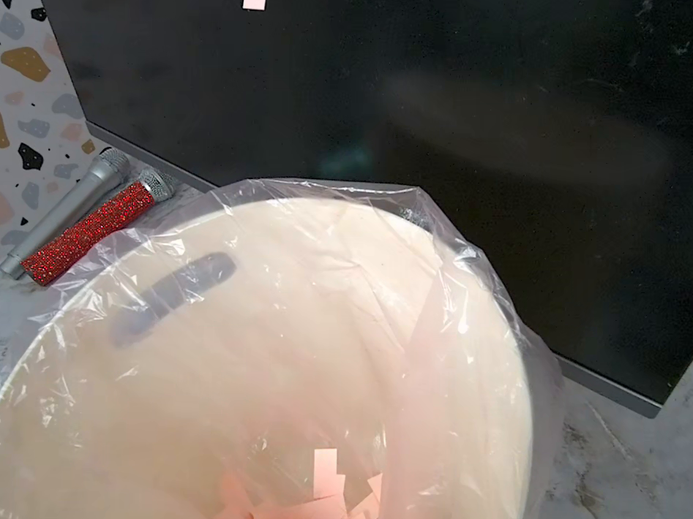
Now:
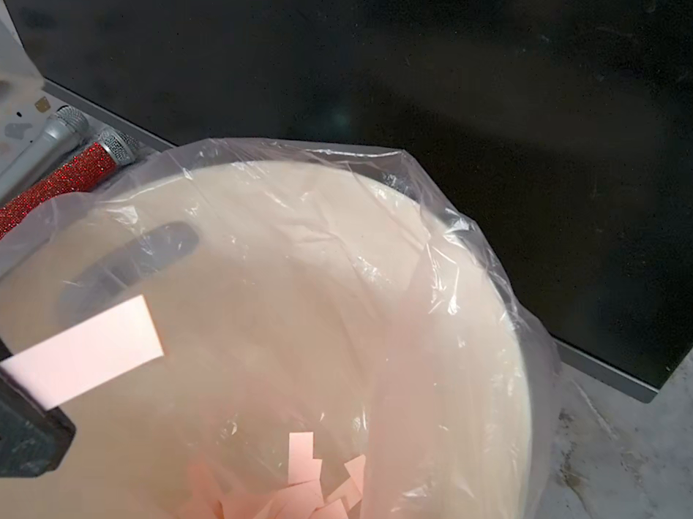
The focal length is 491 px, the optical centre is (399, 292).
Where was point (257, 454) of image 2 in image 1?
[285, 469]
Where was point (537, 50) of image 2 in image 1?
[535, 98]
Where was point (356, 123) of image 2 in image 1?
[376, 164]
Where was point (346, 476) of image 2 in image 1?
[368, 491]
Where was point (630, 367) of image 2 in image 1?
[636, 385]
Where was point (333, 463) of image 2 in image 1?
[356, 479]
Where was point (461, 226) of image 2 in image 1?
[469, 254]
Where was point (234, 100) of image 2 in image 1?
[267, 143]
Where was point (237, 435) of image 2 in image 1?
[266, 449]
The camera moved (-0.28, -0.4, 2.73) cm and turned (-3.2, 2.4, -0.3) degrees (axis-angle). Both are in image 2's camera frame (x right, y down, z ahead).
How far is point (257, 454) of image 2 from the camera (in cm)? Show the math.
In image 1: (285, 469)
Lens distortion: small, but non-square pixels can throw off triangulation
Depth ≈ 37.3 cm
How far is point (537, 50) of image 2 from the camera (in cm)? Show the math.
In image 1: (535, 98)
Lens distortion: small, but non-square pixels can throw off triangulation
Depth ≈ 22.5 cm
